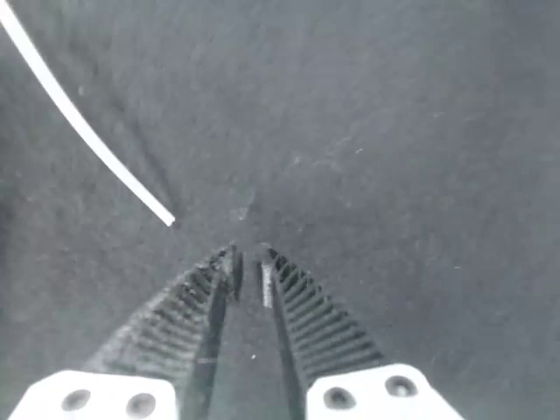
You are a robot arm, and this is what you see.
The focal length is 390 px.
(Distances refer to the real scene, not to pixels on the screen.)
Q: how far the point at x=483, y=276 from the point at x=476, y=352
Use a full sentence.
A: The real-world distance between the point at x=483, y=276 and the point at x=476, y=352 is approximately 33 mm.
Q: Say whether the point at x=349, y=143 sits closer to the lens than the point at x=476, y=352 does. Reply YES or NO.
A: YES
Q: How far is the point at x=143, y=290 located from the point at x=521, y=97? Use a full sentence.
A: The point at x=143, y=290 and the point at x=521, y=97 are 158 mm apart.
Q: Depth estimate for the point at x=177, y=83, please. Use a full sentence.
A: The range from the camera to the point at x=177, y=83 is 131 mm.
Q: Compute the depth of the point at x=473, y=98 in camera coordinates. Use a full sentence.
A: The point at x=473, y=98 has a depth from the camera of 147 mm.
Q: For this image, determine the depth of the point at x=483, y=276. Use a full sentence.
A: The estimated depth of the point at x=483, y=276 from the camera is 160 mm.
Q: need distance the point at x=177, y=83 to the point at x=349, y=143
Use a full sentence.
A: Measured point to point, the point at x=177, y=83 and the point at x=349, y=143 are 63 mm apart.
